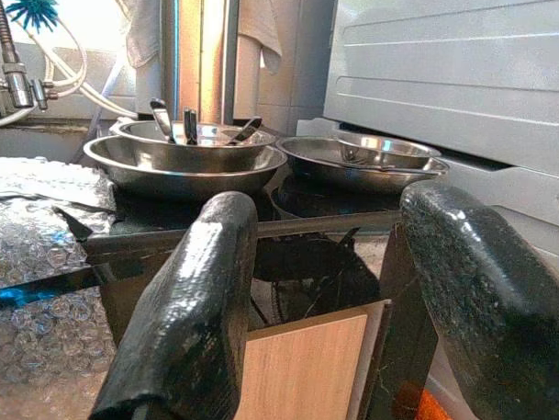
From this vantage point, how far off is the surface at (394,114)? -> 0.542 m
Quick check: how far is the surface at (446,197) from the surface at (183,163)? -> 0.248 m
How far is the surface at (394,114) from the surface at (175,60)? -> 0.319 m
